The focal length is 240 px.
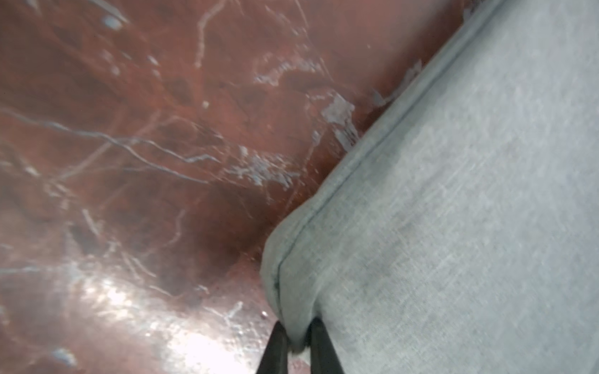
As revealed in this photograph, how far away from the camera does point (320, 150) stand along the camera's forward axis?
0.118 metres

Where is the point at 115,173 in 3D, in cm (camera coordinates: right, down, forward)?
(-7.1, -0.5, 9.2)

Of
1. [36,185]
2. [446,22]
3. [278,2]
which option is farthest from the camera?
[446,22]

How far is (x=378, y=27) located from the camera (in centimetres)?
11.9

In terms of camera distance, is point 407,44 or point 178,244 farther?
point 407,44

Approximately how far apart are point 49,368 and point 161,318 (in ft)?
0.135

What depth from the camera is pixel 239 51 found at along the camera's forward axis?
10.2cm

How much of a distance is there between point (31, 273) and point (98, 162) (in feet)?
0.147

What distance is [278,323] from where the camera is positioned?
0.291ft

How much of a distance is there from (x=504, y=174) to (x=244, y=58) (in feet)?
0.412

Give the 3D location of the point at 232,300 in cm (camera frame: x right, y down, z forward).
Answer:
(-3.2, 5.0, 11.1)

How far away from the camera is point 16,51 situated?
8.0 centimetres

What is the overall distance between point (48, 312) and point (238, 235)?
2.93 inches

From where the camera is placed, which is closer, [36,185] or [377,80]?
[36,185]

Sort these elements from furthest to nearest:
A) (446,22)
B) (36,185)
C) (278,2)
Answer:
(446,22) > (278,2) > (36,185)

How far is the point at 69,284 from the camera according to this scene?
90 millimetres

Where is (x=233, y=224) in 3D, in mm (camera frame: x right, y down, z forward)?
(-30, 16, 108)

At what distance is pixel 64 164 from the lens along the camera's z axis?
8.7cm

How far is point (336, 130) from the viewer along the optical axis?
4.70 inches

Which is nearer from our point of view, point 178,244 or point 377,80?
point 178,244

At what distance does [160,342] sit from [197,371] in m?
0.022

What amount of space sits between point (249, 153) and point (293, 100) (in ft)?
0.100

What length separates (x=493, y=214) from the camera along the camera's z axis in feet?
0.361
